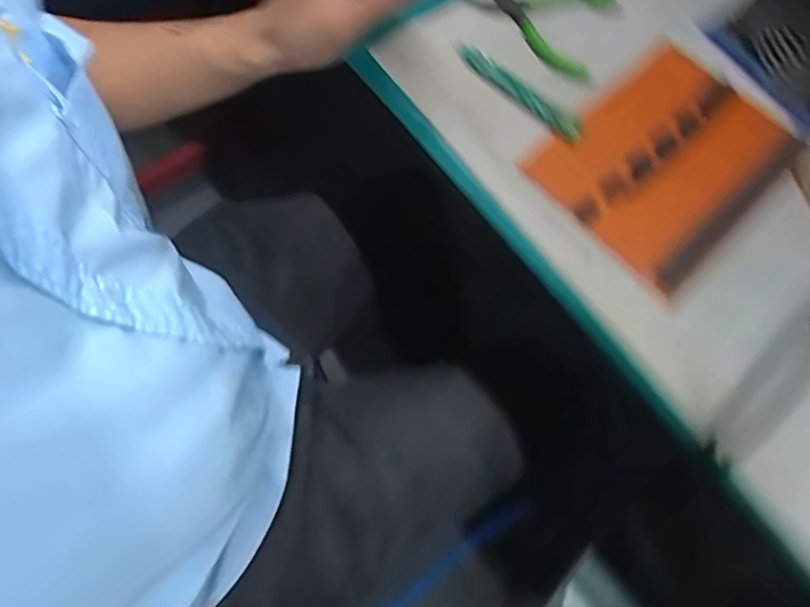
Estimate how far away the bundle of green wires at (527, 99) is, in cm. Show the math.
Edge pixels: (458, 49), (580, 135)
Real span ≈ 10.7 cm
Span in the image = √((580 - 458)² + (135 - 49)²) = 149 px
Focal length ≈ 580 px
Depth = focal length · real span / span in the image = 580 · 10.7 / 149 = 41.7 cm
